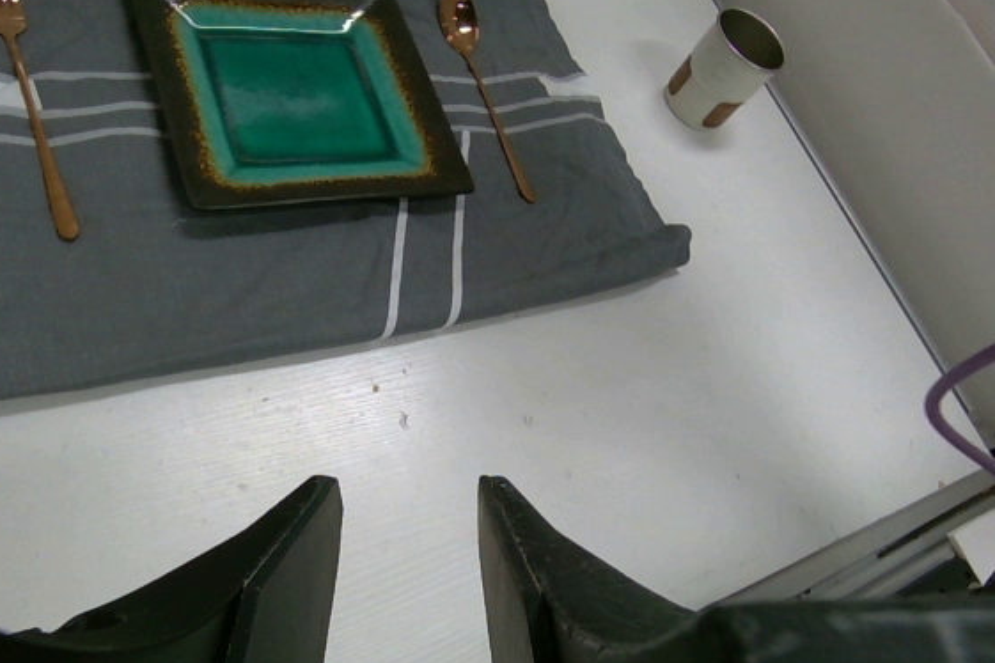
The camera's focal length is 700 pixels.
Query: Along the approach direction, how far must the gripper still advance to reach the teal plate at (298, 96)? (Unit: mm) No need to be exact. Format: JSON
Result: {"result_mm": 412}
Query: what sideways move puts the gripper in line with the teal plate? (Unit: mm) No need to be exact. Format: JSON Count right as positive.
Result: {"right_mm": -90}
